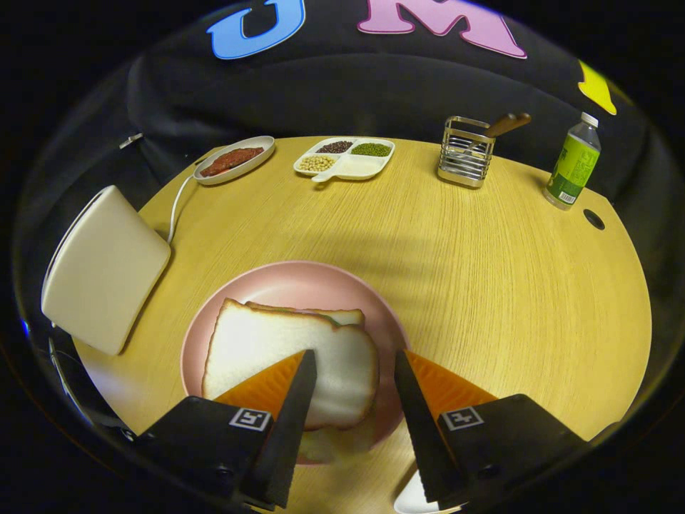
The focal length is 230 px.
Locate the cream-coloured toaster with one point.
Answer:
[103,268]

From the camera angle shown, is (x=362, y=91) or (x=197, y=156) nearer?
(x=362, y=91)

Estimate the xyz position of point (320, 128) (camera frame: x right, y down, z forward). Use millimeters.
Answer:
(-64, -383, 519)

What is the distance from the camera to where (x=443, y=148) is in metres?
0.284

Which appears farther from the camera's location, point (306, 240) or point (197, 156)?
point (197, 156)

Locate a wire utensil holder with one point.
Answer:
(464, 152)

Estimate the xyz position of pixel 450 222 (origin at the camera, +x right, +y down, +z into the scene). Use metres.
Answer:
(0.129, -0.049, 0.257)

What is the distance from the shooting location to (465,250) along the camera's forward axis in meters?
0.227

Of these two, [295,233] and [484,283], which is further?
[295,233]

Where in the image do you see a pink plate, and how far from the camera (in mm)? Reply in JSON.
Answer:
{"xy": [296, 285], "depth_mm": 211}

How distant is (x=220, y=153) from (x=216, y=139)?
23.6cm

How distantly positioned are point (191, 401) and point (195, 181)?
0.565 metres

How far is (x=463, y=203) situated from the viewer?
10.92 inches

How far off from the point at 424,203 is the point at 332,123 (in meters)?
0.397

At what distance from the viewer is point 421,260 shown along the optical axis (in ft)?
0.748

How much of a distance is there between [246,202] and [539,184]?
1.695 ft

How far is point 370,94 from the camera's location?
0.397 meters

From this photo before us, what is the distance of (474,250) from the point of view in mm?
224

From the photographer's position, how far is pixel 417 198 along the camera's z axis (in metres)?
0.295

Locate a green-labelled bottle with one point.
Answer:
(572,165)

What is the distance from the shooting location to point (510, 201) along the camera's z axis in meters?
0.269
